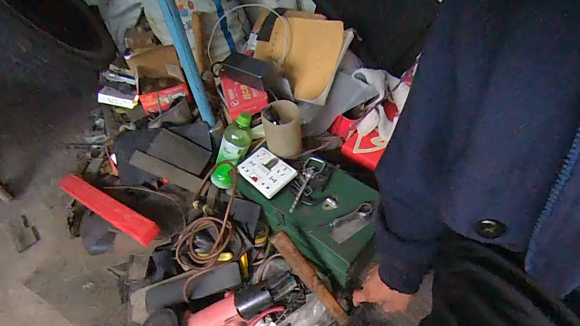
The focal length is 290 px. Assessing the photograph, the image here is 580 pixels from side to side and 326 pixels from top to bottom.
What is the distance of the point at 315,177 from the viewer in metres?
0.63

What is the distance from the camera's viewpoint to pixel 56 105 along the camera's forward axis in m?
0.88

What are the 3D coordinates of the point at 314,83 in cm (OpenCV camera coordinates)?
(6.3, -20.8, 76.5)

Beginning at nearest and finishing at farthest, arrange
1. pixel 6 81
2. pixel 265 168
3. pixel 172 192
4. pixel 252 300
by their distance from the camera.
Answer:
pixel 252 300, pixel 265 168, pixel 172 192, pixel 6 81

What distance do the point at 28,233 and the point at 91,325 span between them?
0.31 m

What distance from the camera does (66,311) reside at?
614mm

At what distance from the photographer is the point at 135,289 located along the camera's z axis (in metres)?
0.63

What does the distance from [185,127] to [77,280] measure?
0.42 m

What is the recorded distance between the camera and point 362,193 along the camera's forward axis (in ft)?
1.96

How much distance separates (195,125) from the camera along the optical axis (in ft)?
2.56

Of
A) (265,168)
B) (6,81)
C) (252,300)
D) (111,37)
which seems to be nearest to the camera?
(252,300)

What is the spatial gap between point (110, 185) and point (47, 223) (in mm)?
182

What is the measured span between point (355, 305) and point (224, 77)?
594 mm

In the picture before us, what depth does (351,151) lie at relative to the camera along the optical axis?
28.79 inches

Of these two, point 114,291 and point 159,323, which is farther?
point 114,291

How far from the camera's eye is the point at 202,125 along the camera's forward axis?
2.557ft

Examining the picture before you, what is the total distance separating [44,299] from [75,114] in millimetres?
541

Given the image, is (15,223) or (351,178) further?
(15,223)

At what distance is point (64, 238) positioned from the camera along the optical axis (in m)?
0.71

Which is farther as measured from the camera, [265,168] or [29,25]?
[29,25]

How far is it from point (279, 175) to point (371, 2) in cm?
49.5

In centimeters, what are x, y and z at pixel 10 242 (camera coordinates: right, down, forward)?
(-67.0, 19.2, 70.2)

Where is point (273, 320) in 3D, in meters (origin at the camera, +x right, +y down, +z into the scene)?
(-0.031, 0.303, 0.562)
